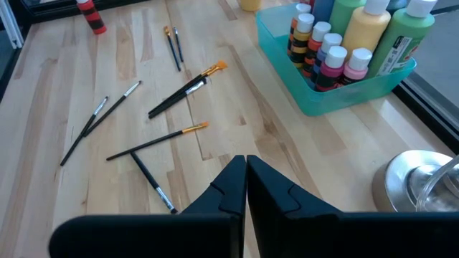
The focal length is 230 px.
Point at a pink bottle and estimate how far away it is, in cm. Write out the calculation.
Position in the image: (356, 67)
Edge pixels: (350, 83), (363, 48)
Span in the image = √((363 - 350)² + (83 - 48)²) = 37 px
Physical span ≈ 5.1 cm
Distance = focal length · physical span / span in the image = 230 · 5.1 / 37 = 31.7 cm
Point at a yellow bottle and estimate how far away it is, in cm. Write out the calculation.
Position in the image: (370, 18)
Edge pixels: (349, 22), (381, 35)
Span in the image = √((381 - 349)² + (35 - 22)²) = 35 px
Physical span ≈ 4.7 cm
Distance = focal length · physical span / span in the image = 230 · 4.7 / 35 = 30.9 cm
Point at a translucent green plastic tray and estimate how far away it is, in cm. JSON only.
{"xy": [318, 103], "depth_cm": 36.2}
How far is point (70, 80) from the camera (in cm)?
48.9
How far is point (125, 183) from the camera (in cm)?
34.4
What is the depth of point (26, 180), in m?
0.36
